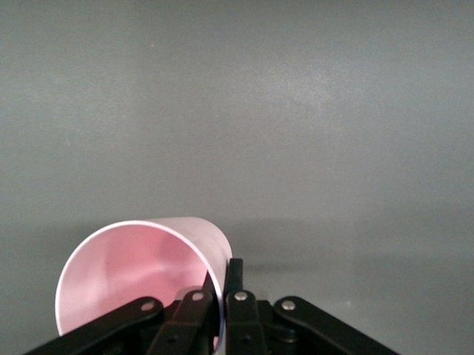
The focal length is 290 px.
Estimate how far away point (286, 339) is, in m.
0.105
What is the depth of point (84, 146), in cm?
25.8
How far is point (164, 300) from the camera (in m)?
0.191
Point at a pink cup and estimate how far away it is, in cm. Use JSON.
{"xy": [130, 260], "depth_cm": 17.6}
